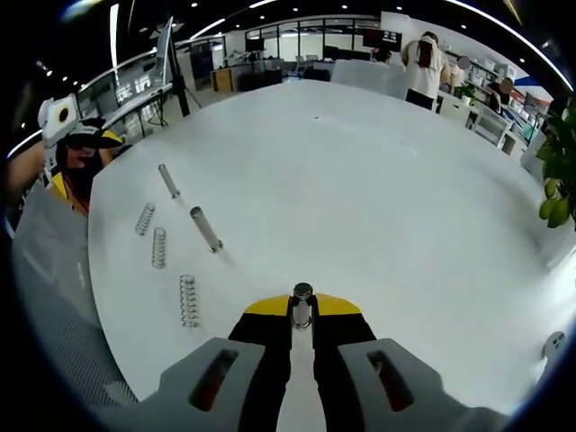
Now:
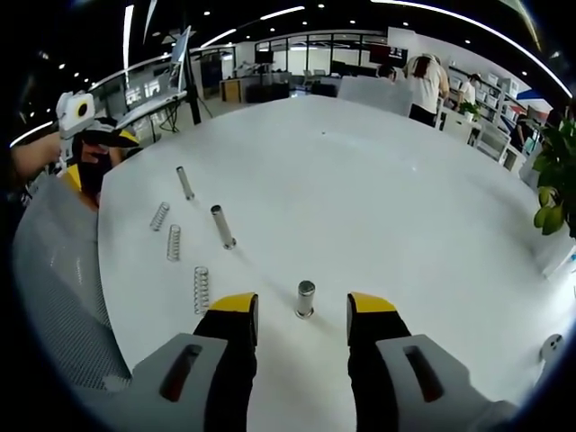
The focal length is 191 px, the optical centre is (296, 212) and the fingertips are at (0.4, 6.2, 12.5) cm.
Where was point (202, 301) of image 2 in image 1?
[190, 312]
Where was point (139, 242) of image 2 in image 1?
[126, 248]
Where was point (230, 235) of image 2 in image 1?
[215, 237]
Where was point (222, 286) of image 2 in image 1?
[210, 295]
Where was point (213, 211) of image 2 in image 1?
[193, 213]
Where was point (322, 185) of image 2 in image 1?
[316, 175]
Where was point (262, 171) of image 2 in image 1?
[250, 162]
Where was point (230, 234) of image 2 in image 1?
[215, 236]
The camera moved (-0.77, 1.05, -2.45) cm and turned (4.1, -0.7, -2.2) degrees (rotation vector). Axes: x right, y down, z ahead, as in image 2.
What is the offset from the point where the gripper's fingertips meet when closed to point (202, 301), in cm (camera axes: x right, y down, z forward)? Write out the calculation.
Same point in image 1: (190, 312)
Lens distortion: too large to triangulate
Depth by eye ≈ 16.3 cm
Right of the camera ≈ -9.5 cm
Down from the camera ≈ 9.1 cm
Offset = (right, down, depth) − fingertips = (-9.5, 9.1, 16.3) − (0.4, 6.2, 12.5) = (-9.9, 2.9, 3.8) cm
Between the fingers? no
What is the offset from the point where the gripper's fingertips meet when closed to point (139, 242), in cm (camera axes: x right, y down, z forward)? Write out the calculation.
Same point in image 1: (126, 248)
Lens distortion: too large to triangulate
Depth by eye ≈ 21.1 cm
Right of the camera ≈ -23.5 cm
Down from the camera ≈ 4.5 cm
Offset = (right, down, depth) − fingertips = (-23.5, 4.5, 21.1) − (0.4, 6.2, 12.5) = (-23.9, -1.7, 8.6) cm
Between the fingers? no
